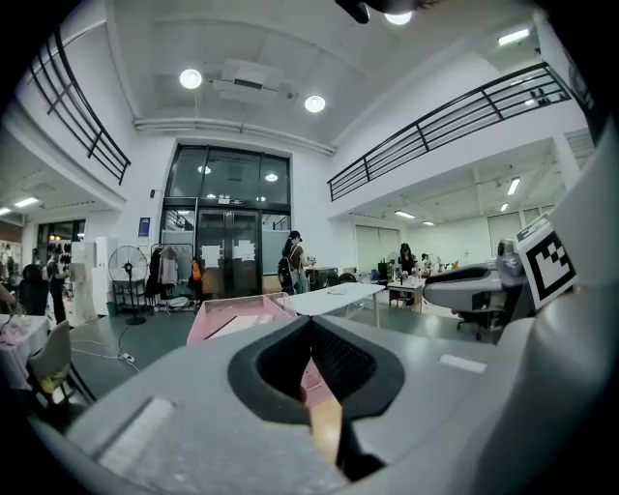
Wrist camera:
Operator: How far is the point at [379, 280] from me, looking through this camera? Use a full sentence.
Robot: Looking through the camera, the point at [379, 280] is about 469.6 cm away.
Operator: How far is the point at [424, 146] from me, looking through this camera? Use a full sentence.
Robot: Looking through the camera, the point at [424, 146] is about 202.9 cm away.
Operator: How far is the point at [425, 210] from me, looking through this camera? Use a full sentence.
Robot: Looking through the camera, the point at [425, 210] is about 405.3 cm away.
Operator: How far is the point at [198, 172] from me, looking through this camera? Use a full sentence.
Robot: Looking through the camera, the point at [198, 172] is about 312.5 cm away.
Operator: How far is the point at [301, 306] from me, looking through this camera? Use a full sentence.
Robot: Looking through the camera, the point at [301, 306] is about 113.7 cm away.
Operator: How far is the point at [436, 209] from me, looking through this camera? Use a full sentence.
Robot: Looking through the camera, the point at [436, 209] is about 394.1 cm away.
